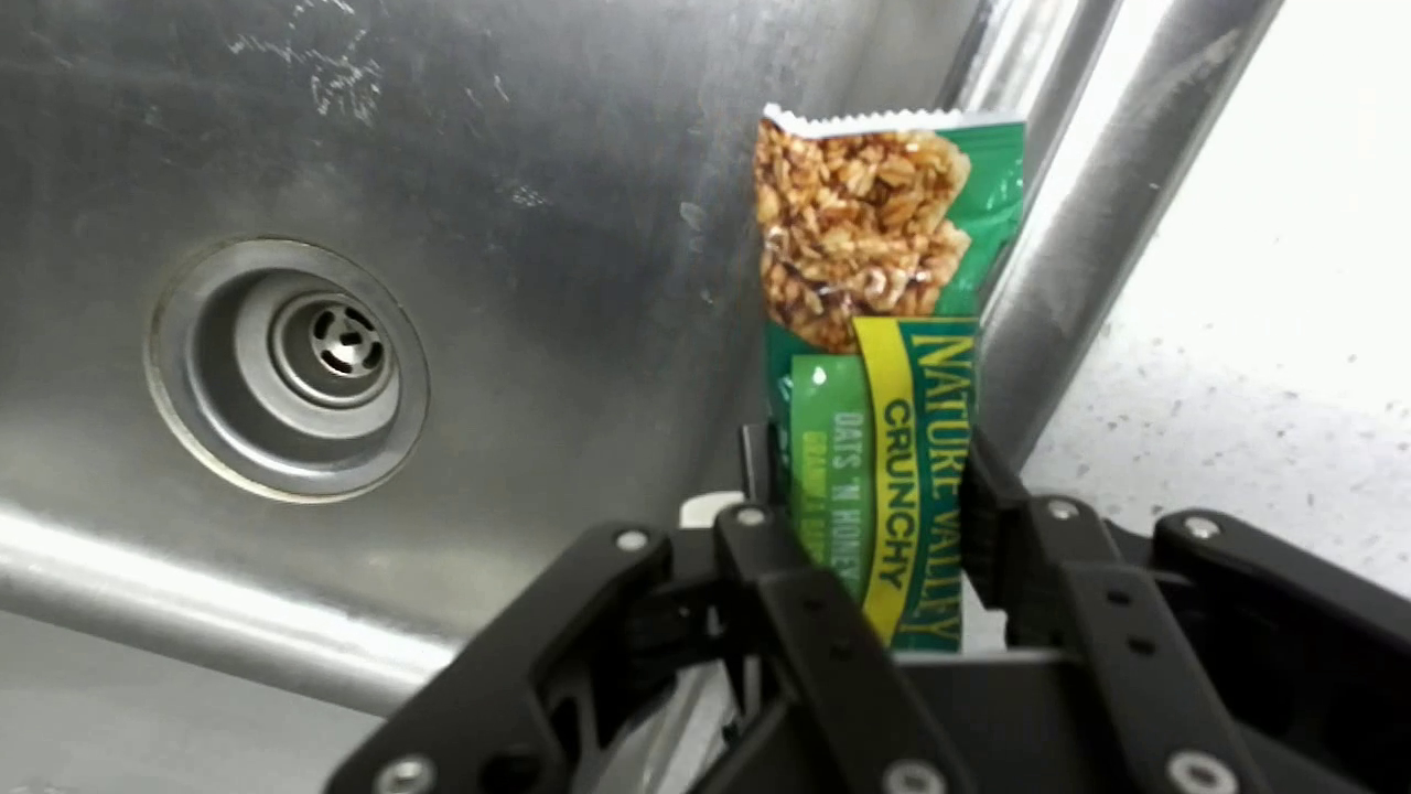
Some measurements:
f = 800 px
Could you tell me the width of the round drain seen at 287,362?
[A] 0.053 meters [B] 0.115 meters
B
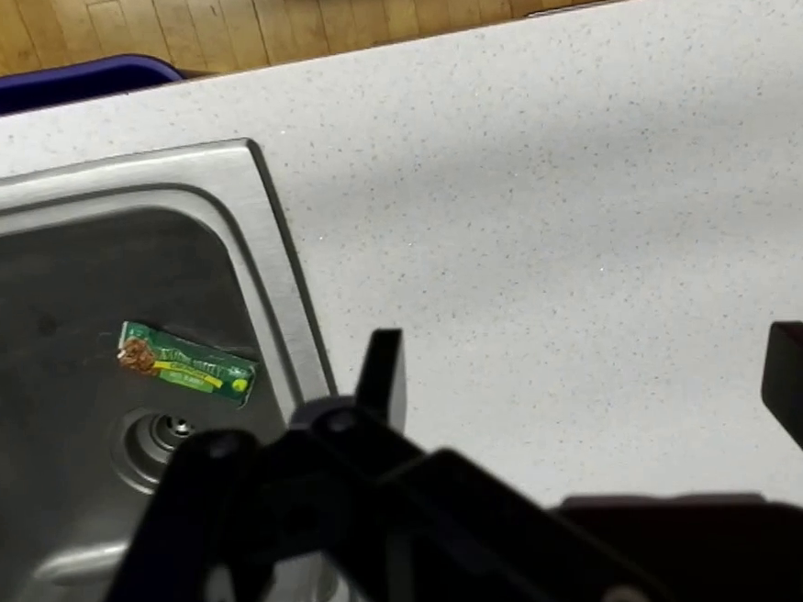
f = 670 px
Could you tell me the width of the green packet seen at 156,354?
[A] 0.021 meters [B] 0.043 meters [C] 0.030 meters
B
